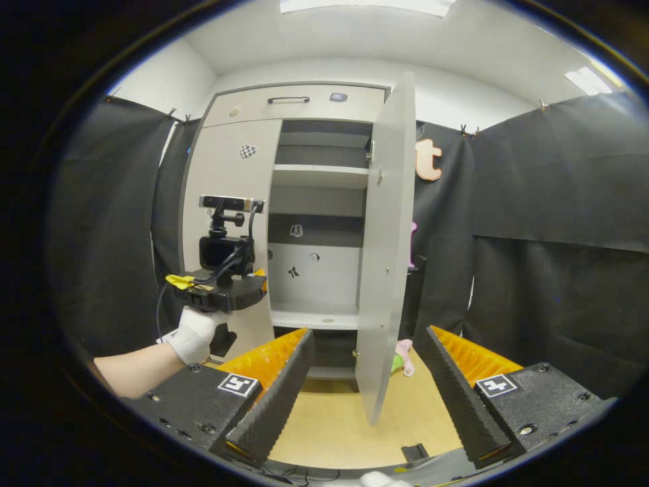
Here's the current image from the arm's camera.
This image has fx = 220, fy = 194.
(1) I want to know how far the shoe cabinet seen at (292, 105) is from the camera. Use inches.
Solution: 19.0 inches.
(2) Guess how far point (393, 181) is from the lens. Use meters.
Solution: 0.273 meters.
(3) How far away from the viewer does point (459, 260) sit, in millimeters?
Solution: 1079 millimeters.
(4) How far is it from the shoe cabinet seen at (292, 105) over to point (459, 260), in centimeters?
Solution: 120.0 centimeters.
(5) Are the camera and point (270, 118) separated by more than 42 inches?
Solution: Nope.
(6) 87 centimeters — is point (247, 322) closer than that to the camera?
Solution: Yep.
